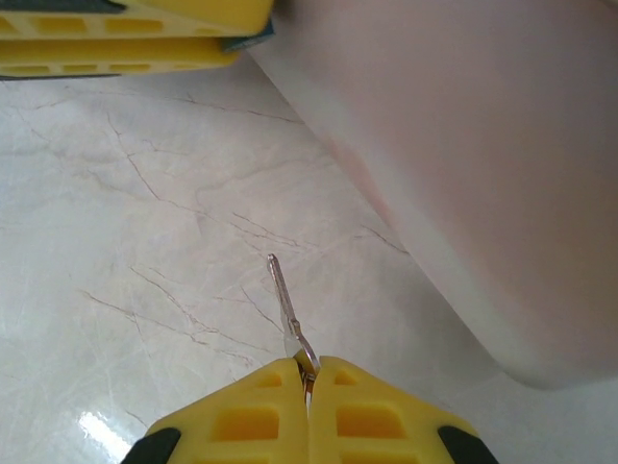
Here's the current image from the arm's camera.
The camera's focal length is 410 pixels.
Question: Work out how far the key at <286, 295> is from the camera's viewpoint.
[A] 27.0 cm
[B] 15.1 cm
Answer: [B]

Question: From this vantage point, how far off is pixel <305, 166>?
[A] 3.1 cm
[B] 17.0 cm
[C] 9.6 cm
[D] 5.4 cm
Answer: [B]

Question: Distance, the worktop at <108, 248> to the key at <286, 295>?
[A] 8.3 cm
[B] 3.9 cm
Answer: [A]

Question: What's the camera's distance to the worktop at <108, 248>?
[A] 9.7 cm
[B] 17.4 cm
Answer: [B]

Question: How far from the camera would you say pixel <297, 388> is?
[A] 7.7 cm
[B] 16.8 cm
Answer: [A]

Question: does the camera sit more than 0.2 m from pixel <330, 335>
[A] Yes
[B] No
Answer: [B]

